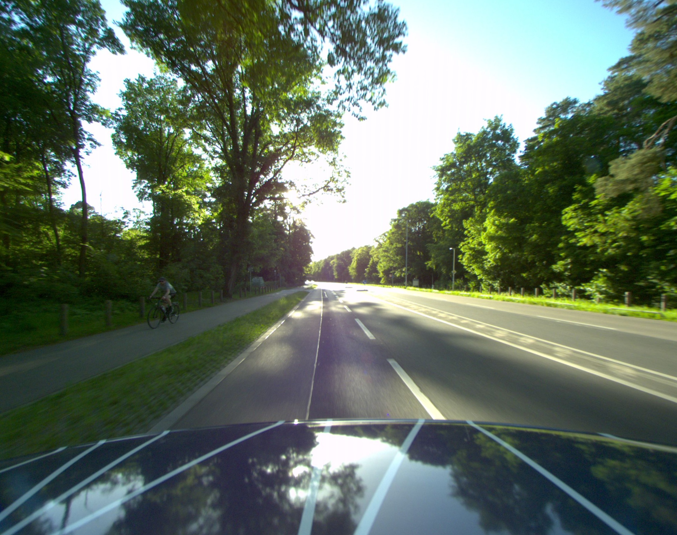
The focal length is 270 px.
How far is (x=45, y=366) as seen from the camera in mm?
5052

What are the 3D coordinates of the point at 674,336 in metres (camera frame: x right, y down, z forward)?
(8.90, 1.85, 7.44)

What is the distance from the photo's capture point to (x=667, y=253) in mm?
14505

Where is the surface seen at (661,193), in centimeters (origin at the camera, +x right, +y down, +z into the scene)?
(1455, -330, 1302)

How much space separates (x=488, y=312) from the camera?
42.5ft

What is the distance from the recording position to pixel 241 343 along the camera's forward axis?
7.24 meters

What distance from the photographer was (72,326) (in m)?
8.17

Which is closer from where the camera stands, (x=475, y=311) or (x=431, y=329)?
(x=431, y=329)

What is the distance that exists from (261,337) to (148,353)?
2920mm

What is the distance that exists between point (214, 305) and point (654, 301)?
23.7m

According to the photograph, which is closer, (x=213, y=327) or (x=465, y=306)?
(x=213, y=327)

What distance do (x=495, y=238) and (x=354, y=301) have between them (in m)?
13.6

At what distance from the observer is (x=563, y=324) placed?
940 centimetres

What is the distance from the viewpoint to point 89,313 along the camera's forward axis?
1086 centimetres

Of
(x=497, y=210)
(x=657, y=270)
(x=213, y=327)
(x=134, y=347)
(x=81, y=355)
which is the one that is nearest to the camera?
(x=81, y=355)

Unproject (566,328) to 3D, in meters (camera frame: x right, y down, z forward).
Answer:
(7.15, 1.95, 8.73)

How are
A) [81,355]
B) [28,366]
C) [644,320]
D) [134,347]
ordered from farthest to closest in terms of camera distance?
[644,320] > [134,347] > [81,355] > [28,366]

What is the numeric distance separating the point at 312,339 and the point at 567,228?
20.7 meters

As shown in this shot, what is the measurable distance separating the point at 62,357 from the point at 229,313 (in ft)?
26.2

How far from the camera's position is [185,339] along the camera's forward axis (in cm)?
765

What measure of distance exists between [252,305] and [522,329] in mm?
14970

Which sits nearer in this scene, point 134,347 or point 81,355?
point 81,355

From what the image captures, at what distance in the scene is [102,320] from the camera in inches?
379
